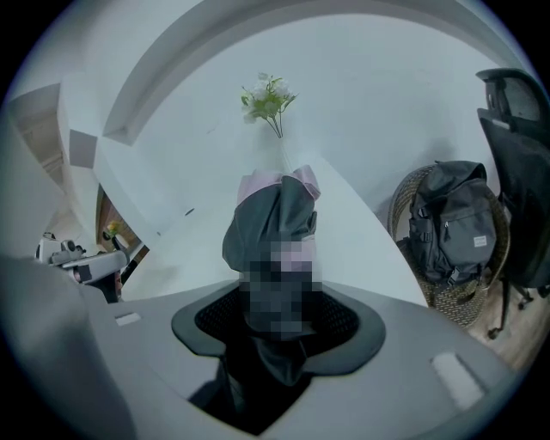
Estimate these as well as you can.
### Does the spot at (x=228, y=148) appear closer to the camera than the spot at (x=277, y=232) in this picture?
No

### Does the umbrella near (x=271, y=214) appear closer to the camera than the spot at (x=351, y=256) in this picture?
Yes

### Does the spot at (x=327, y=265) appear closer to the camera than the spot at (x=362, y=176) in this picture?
Yes

